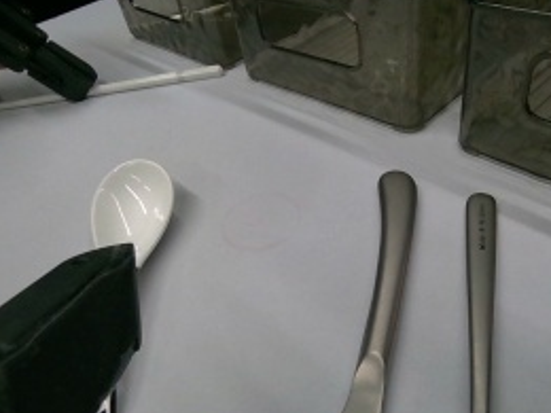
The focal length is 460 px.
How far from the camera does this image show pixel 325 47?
0.361 meters

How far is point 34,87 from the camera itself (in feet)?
1.349

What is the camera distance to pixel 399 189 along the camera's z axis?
0.218 metres

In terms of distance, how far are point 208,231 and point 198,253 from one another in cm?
1.4

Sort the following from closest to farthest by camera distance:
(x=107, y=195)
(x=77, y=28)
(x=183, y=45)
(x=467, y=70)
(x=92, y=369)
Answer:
(x=92, y=369) < (x=467, y=70) < (x=107, y=195) < (x=183, y=45) < (x=77, y=28)

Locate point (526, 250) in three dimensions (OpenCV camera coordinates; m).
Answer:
(0.103, 0.018, 0.181)

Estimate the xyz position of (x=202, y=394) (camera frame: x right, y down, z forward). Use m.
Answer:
(-0.026, 0.068, 0.165)

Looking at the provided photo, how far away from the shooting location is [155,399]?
6.62 inches

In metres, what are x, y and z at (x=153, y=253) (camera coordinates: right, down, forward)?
(-0.058, 0.023, 0.227)

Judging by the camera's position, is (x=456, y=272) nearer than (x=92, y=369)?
No

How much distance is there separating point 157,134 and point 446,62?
0.184m

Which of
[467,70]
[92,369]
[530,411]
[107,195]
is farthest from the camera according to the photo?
[107,195]

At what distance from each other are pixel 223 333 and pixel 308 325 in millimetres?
34

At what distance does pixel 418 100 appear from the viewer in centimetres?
24.5

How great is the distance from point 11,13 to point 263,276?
0.952 feet

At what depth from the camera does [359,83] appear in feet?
0.859

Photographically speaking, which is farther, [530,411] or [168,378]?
[168,378]

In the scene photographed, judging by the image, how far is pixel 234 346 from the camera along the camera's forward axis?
0.178 meters

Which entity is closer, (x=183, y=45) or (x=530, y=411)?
(x=530, y=411)

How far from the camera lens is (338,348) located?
16.7cm

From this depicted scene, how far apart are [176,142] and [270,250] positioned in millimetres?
122

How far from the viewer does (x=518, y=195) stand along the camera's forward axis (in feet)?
0.670

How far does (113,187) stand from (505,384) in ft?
0.644
